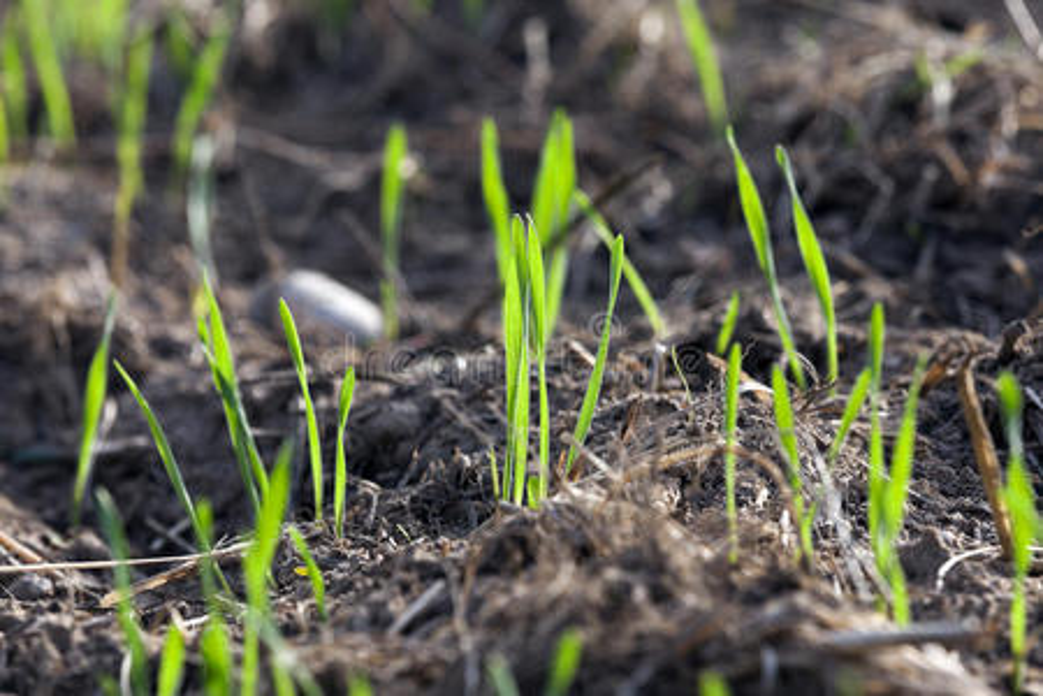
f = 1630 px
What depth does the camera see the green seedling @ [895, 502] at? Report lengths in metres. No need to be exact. About 0.37 metres.
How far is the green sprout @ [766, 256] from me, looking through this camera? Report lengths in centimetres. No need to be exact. About 46 centimetres.
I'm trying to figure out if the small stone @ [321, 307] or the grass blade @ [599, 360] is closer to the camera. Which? The grass blade.
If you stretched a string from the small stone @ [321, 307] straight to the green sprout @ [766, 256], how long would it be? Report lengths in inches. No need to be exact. About 8 inches.
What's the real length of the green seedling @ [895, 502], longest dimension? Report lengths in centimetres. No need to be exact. About 6 centimetres.
